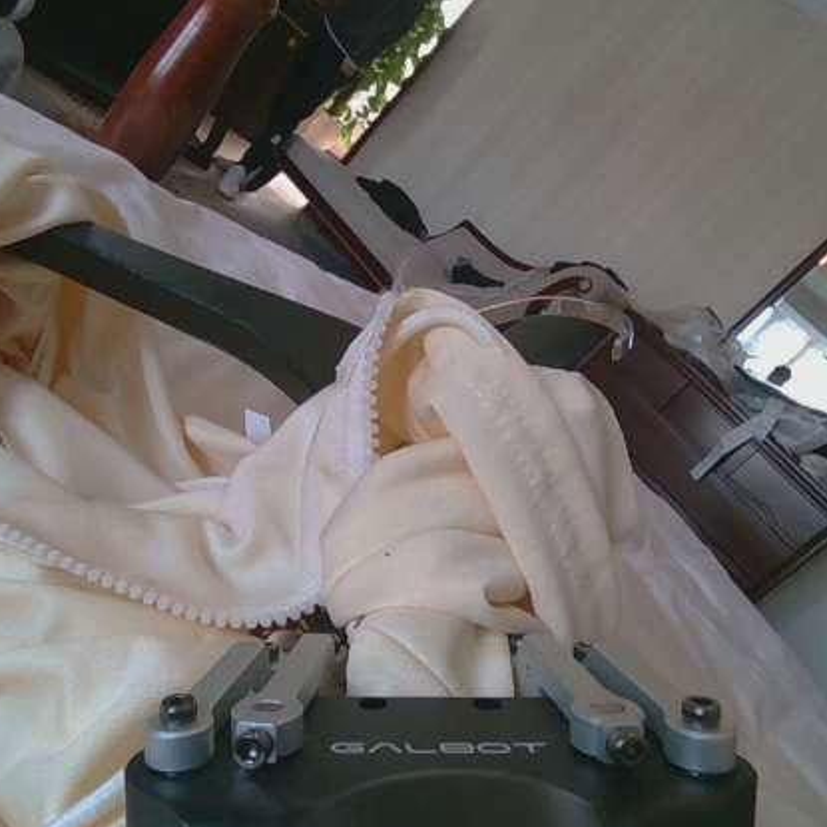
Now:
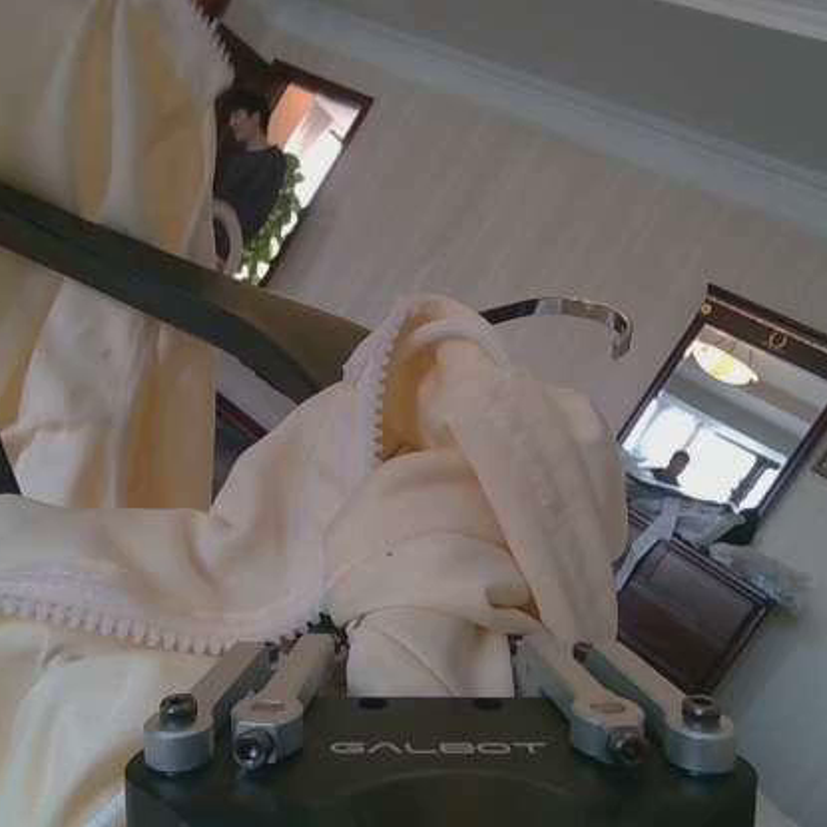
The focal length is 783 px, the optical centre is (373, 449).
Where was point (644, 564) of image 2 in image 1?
[729, 460]
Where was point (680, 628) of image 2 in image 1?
[750, 529]
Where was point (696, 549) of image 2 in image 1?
[788, 454]
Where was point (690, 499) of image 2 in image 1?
[795, 404]
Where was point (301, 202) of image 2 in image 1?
[446, 21]
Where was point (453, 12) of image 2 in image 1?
out of view
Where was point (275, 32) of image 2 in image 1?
out of view
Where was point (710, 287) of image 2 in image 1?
out of view
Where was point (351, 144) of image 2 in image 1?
out of view
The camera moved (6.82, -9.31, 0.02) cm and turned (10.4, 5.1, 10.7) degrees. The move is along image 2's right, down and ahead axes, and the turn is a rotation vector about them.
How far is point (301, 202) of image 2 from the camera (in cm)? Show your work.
Same point in image 1: (446, 21)
Lens distortion: small
With the camera's turn undone = (446, 21) rotated by (-10.4, -5.1, -10.7) degrees = (312, 191)
Parallax in x = 312 − 301 = 11 px
Pixels from centre = 312 − 373 = -61 px
Depth = (focal length × move right − pixels from centre × move ahead) ÷ parallax = (783 × 6.82 − (-61) × 0.02) ÷ 11 = (5340.06 − (-1.22)) ÷ 11 = 5341.28 ÷ 11 = 485.6 cm
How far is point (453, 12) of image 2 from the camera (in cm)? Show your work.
Same point in image 1: out of view, so can't triangulate
Depth by eye ≈ 392.2 cm
